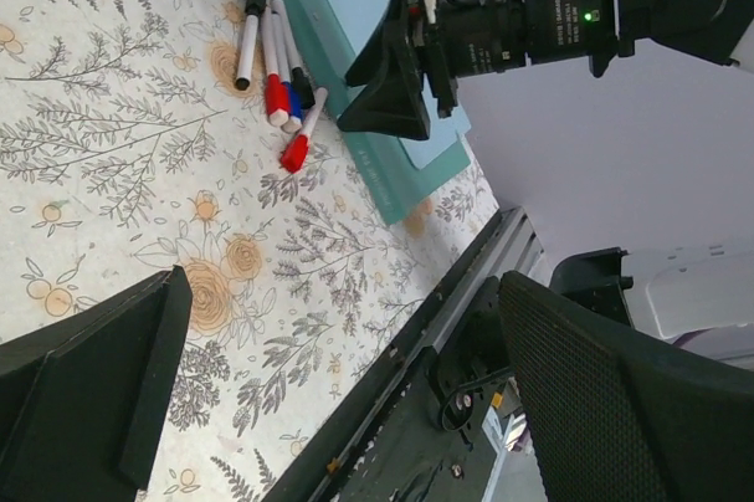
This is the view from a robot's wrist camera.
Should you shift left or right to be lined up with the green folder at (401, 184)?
right
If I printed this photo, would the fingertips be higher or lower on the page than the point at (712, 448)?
higher
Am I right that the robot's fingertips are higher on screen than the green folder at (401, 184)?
no
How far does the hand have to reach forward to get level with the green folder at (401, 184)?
25.5 centimetres
